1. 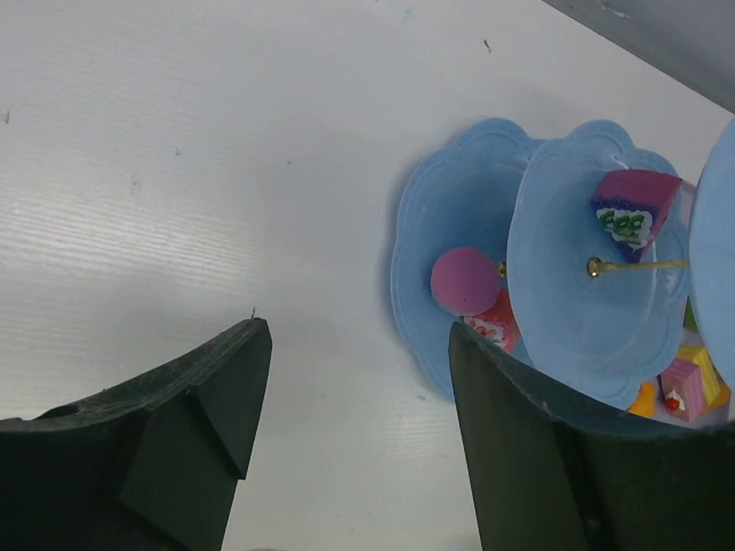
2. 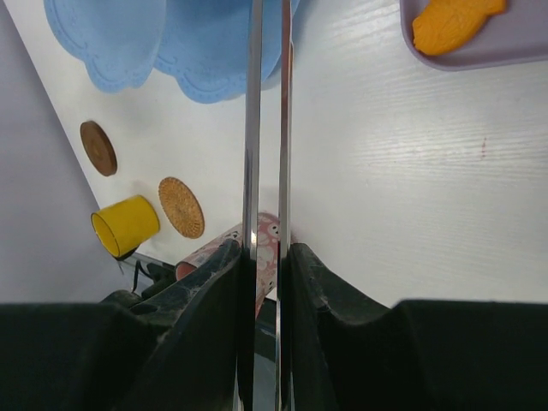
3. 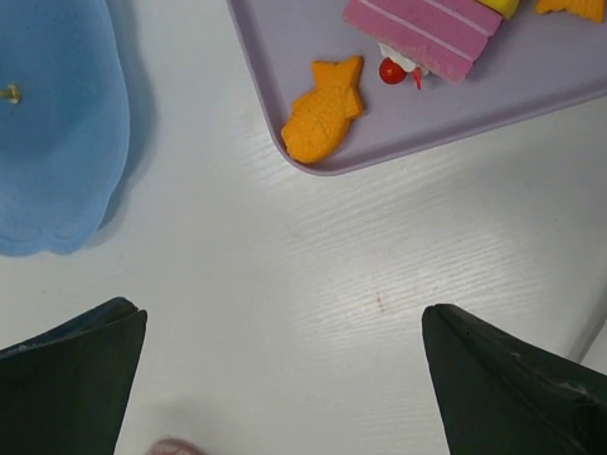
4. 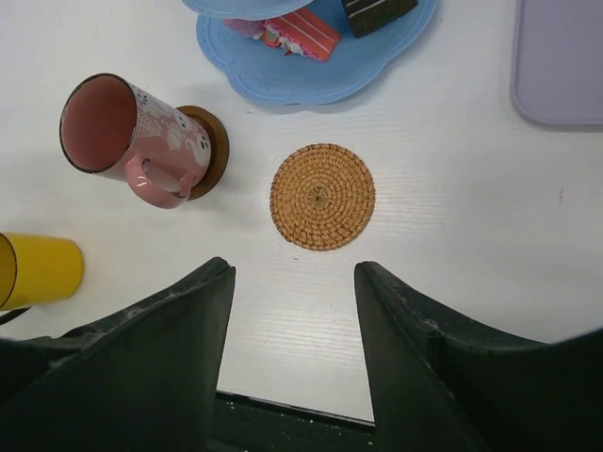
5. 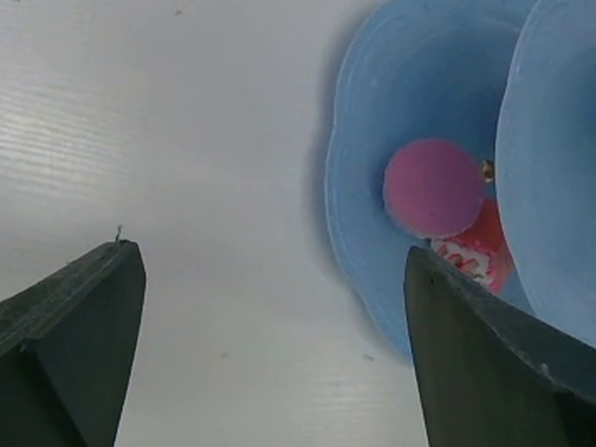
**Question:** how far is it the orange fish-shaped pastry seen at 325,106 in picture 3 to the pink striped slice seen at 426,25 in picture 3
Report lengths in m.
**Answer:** 0.067

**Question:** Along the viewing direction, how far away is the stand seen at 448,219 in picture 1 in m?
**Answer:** 0.381

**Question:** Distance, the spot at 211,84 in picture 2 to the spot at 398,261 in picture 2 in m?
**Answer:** 0.258

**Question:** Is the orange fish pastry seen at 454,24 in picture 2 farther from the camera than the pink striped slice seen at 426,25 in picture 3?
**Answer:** No.

